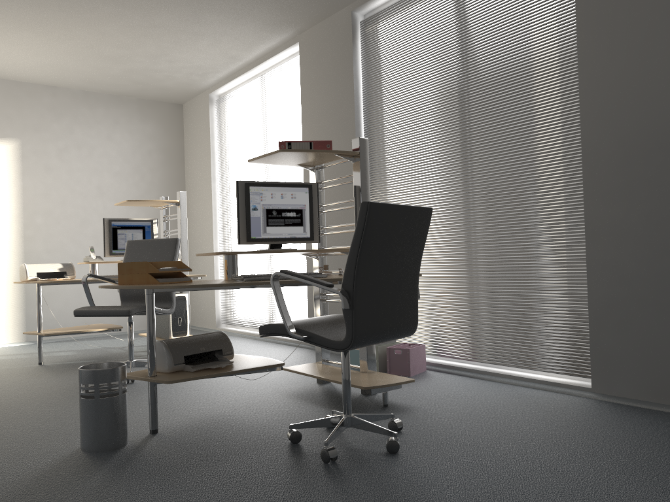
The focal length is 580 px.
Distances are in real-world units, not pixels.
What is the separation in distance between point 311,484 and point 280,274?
0.84m

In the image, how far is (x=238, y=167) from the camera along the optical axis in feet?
21.9

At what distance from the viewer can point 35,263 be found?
6.63 metres

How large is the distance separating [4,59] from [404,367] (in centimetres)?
511

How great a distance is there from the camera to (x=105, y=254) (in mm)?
5567

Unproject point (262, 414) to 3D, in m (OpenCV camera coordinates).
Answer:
(-0.40, 0.89, 3.15)

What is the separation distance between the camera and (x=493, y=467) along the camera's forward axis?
2.24 m

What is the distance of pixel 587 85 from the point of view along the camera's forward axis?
325 centimetres

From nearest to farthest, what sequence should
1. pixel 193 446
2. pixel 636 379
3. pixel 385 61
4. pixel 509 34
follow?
pixel 193 446
pixel 636 379
pixel 509 34
pixel 385 61

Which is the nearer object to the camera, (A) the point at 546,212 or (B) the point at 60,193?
(A) the point at 546,212

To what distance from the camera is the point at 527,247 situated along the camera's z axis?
3660 mm

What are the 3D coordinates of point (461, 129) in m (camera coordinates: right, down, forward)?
(0.89, -0.85, 4.08)

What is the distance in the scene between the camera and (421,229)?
257 centimetres

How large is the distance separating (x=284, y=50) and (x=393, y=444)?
4.41 meters

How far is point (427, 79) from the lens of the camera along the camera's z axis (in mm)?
4324

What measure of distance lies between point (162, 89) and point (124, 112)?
0.61m

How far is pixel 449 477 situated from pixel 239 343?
4.11m

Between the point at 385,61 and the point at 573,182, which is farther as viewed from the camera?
the point at 385,61

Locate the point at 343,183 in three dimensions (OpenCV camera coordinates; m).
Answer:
(0.06, -0.43, 3.69)

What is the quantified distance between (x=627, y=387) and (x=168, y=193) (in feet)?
19.9

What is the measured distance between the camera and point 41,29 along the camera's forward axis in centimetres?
520

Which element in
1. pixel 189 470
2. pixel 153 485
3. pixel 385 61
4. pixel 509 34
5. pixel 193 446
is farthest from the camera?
pixel 385 61

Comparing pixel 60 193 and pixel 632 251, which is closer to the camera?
pixel 632 251
